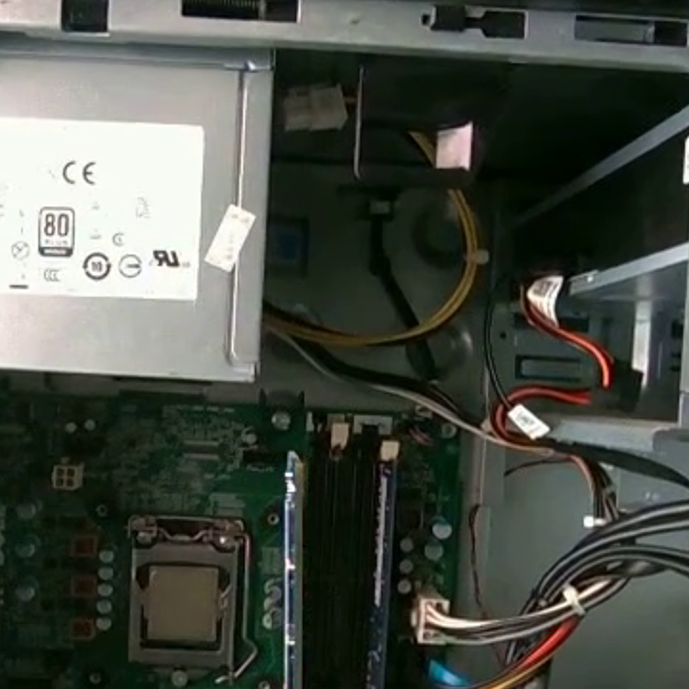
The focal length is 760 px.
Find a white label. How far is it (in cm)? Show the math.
Location: (236, 226)
Endpoints: (217, 267), (242, 209)
Size in the image = sqrt((242 - 217)^2 + (267 - 209)^2) = 63 px
Real size: about 1.5 cm
Distance = focal length * real size / size in the image = 760 * 1.5 / 63 = 18.1 cm
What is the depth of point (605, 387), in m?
0.256
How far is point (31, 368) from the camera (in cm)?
18.9
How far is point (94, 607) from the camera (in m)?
0.334
